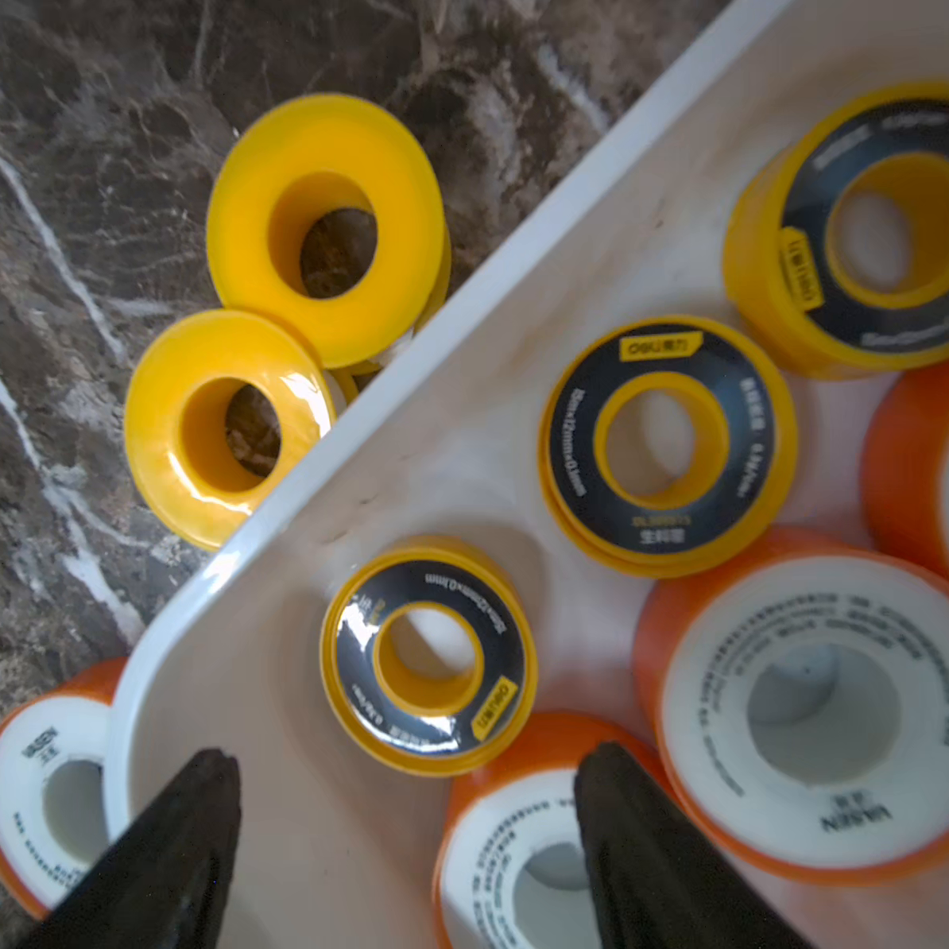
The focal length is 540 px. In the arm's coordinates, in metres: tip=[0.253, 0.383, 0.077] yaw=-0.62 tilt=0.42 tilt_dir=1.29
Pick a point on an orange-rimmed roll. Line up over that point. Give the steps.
Orange-rimmed roll: at (514, 820)
Spot straight below the gripper: (440, 644)
Error right in the image ~ 0.020 m
Error up in the image ~ -0.031 m
Image right, in the arm's axes = (cos(yaw), sin(yaw)) = (cos(-0.62), sin(-0.62)) = (0.814, -0.581)
Image up, in the arm's axes = (-sin(yaw), cos(yaw)) = (0.581, 0.814)
Move = error right * image right + error up * image up = 0.020 * (0.814, -0.581) + (-0.031) * (0.581, 0.814) = (-0.002, -0.037) m
New position = tip + move = (0.253, 0.383) + (-0.002, -0.037) = (0.251, 0.346) m
Length of the move = sqrt((-0.002)**2 + (-0.037)**2) = 0.037 m
Already lined up (within 0.02 m)? 0.037 >= 0.02, so no
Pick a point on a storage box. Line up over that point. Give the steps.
Storage box: at (456, 425)
Spot straight below the gripper: (440, 644)
Error right in the image ~ 0.004 m
Error up in the image ~ 0.058 m
Image right, in the arm's axes = (cos(yaw), sin(yaw)) = (cos(-0.62), sin(-0.62)) = (0.814, -0.581)
Image up, in the arm's axes = (-sin(yaw), cos(yaw)) = (0.581, 0.814)
Move = error right * image right + error up * image up = 0.004 * (0.814, -0.581) + 0.058 * (0.581, 0.814) = (0.037, 0.045) m
New position = tip + move = (0.253, 0.383) + (0.037, 0.045) = (0.290, 0.428) m
Length of the move = sqrt(0.037**2 + 0.045**2) = 0.058 m
Already lined up (within 0.02 m)? 0.058 >= 0.02, so no
